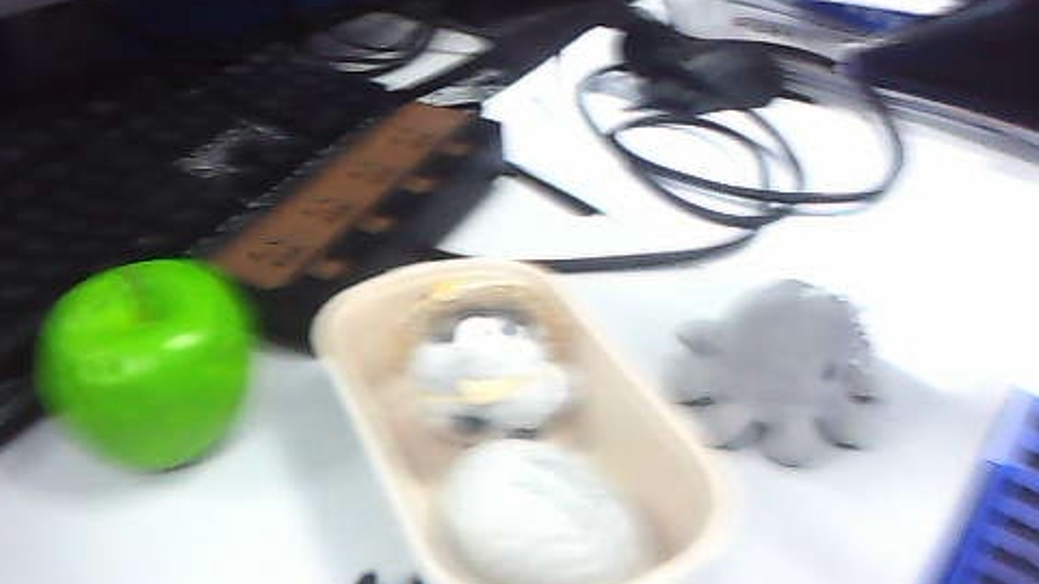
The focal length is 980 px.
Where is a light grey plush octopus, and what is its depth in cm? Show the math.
Location: (776, 366)
Opposite edges: (745, 298), (804, 465)
Size in pixels = sqrt((804 - 745)^2 + (465 - 298)^2) = 177 px
True size ≈ 7.4 cm
Depth = focal length * true size / size in pixels = 980 * 7.4 / 177 = 41.0 cm
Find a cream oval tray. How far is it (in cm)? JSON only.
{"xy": [685, 455], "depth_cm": 35.9}
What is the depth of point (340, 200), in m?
0.521
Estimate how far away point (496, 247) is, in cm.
54.7
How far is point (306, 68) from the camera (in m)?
0.631
